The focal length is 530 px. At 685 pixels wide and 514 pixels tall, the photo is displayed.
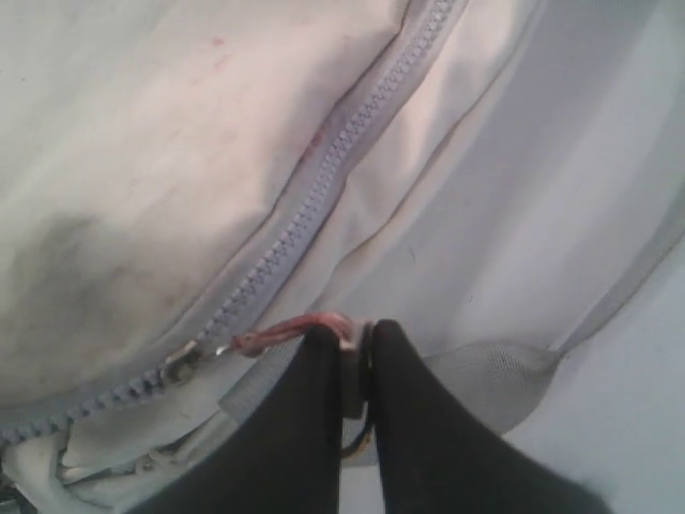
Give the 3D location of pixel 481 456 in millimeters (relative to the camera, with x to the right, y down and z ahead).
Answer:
(18, 28, 67)

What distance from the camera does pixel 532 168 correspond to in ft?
0.723

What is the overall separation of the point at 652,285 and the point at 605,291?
0.018m

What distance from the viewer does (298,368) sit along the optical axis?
0.095 m

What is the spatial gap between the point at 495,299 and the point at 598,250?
0.045 meters

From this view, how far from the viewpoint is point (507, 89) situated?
0.223 metres

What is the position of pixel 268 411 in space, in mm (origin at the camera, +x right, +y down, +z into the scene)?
(-11, 28, 82)

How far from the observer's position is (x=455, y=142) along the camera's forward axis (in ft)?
0.738

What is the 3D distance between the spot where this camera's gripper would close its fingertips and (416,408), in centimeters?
4.1

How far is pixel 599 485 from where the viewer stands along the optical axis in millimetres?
211

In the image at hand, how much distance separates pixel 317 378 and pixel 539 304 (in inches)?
6.03

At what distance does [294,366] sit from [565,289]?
15.6cm

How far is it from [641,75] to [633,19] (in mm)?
23

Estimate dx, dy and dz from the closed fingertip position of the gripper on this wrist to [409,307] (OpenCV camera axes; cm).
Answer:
(2.7, -0.2, 10.3)

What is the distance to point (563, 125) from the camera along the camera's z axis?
0.218 m

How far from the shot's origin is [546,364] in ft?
0.706

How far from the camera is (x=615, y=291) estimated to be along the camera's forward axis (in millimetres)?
213

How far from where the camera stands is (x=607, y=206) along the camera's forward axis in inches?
8.43

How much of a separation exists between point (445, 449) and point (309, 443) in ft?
0.060

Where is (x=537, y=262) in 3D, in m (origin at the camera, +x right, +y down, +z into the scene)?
(0.081, 0.012, 0.219)

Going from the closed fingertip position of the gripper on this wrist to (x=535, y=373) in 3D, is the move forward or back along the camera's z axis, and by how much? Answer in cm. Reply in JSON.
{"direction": "forward", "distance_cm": 9.4}

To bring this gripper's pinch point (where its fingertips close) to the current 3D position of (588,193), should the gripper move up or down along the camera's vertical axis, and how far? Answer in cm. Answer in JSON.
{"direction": "up", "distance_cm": 5.0}
